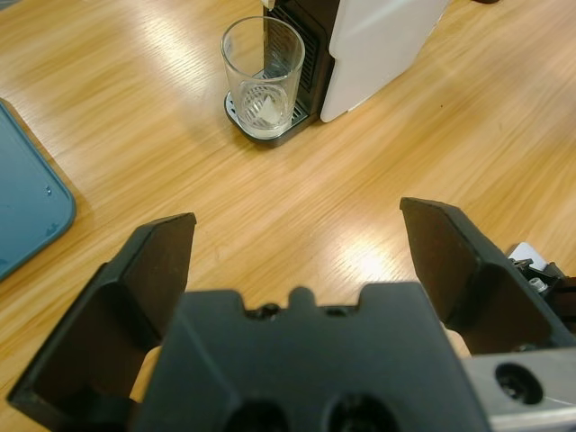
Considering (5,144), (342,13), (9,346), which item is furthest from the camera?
(5,144)

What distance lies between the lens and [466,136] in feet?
1.215

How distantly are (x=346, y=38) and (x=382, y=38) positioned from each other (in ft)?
0.204

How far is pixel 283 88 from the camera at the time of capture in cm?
24.0

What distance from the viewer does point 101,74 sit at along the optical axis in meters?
0.328

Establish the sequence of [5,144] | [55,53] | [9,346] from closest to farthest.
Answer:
[9,346] → [5,144] → [55,53]

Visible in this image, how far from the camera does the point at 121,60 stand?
33.6 cm

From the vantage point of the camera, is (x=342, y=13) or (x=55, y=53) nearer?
(x=342, y=13)

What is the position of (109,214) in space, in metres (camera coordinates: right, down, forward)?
(-0.197, -0.020, 0.285)

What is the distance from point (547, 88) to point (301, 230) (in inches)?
18.76

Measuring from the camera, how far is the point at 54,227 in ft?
0.892

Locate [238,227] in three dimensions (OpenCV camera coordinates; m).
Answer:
(-0.061, -0.007, 0.298)

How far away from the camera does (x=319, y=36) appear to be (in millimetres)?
230

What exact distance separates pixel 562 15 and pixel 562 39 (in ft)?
0.270

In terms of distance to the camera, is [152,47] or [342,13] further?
[152,47]

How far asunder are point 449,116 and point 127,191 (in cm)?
42.7

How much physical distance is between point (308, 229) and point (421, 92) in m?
0.268

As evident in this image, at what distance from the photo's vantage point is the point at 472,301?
0.080 metres

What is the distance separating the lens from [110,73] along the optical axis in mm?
329

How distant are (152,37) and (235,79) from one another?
22.5 cm

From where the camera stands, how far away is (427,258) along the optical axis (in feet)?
0.328

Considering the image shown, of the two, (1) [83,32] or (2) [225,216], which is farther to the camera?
(1) [83,32]

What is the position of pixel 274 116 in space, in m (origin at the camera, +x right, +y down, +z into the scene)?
(-0.020, -0.120, 0.274)
